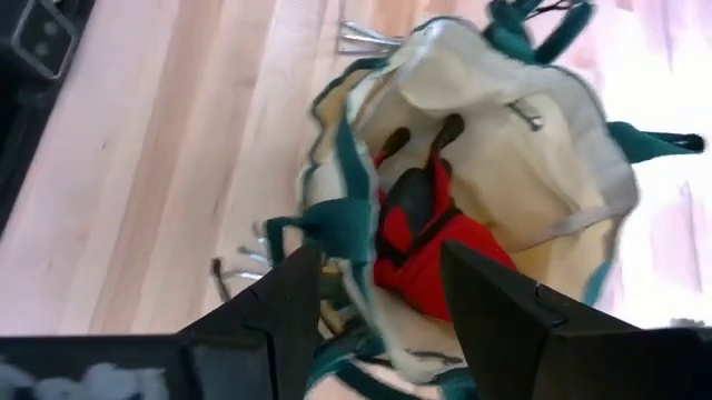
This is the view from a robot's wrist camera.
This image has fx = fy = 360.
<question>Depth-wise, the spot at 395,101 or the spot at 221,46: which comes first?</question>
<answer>The spot at 395,101</answer>
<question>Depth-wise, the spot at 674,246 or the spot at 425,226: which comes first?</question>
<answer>The spot at 425,226</answer>
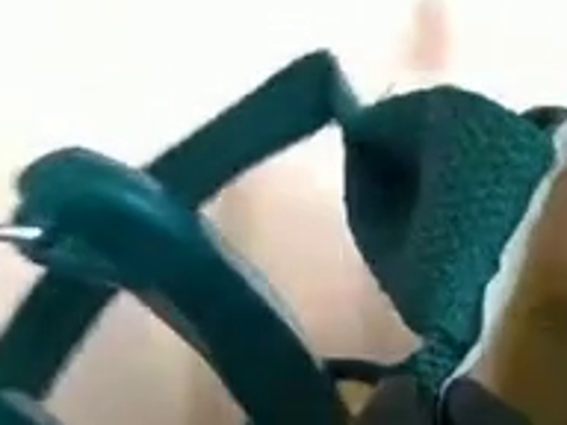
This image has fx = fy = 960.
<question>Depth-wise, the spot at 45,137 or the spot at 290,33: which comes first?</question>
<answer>The spot at 45,137</answer>
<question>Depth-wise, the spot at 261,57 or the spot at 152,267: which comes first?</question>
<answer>The spot at 152,267</answer>
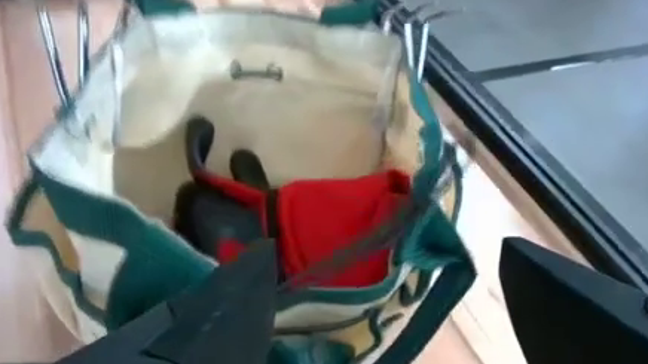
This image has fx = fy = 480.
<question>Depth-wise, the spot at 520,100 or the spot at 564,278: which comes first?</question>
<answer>The spot at 564,278</answer>
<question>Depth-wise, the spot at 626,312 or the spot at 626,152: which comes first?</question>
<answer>The spot at 626,312</answer>
